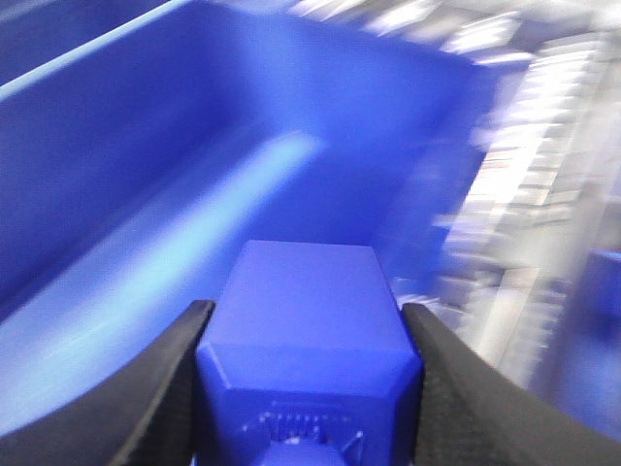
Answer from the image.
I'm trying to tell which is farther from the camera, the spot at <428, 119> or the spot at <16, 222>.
spot at <428, 119>

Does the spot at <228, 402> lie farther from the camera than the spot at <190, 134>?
No

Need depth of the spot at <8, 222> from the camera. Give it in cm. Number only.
39.9

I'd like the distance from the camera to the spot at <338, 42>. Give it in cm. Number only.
48.6

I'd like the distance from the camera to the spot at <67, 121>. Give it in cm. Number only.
40.9

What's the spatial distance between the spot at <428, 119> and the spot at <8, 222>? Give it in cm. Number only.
39.2

